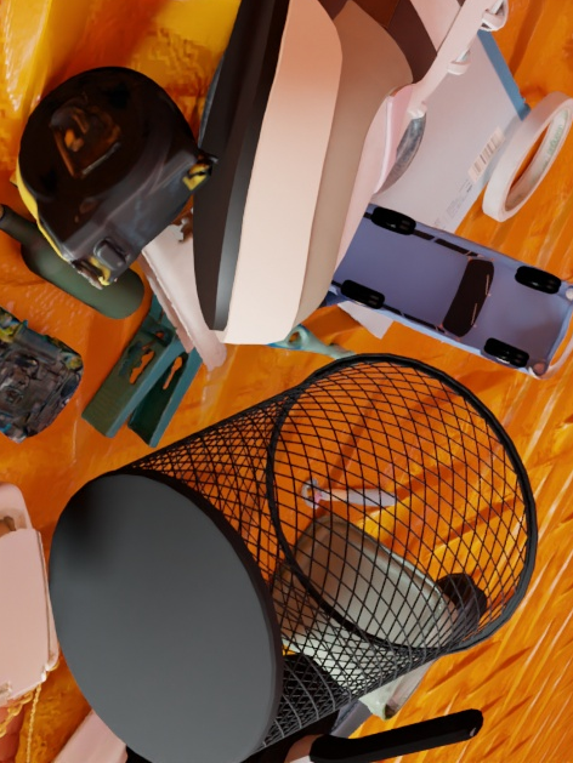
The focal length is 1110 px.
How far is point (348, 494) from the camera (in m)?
0.844
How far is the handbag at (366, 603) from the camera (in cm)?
83.0
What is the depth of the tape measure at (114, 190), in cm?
42.4
